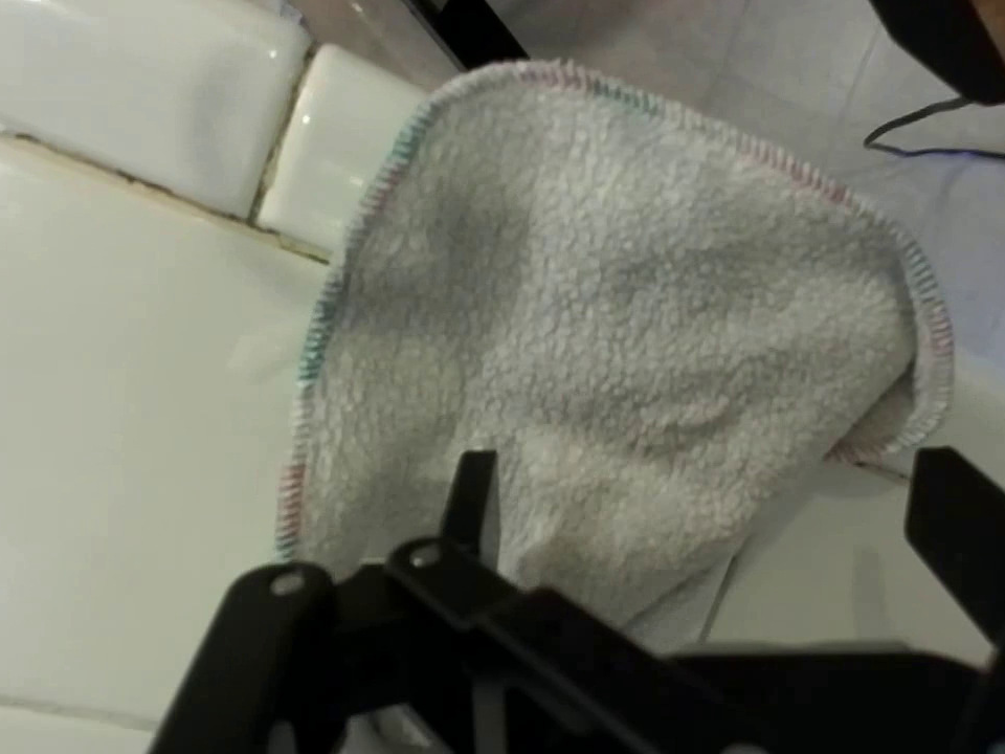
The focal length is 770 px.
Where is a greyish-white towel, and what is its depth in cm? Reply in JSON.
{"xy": [613, 305], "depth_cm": 16.8}
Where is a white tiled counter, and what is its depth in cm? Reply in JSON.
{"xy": [88, 440], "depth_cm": 15.5}
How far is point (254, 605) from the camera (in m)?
0.102
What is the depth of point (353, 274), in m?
0.155
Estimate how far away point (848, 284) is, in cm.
18.1
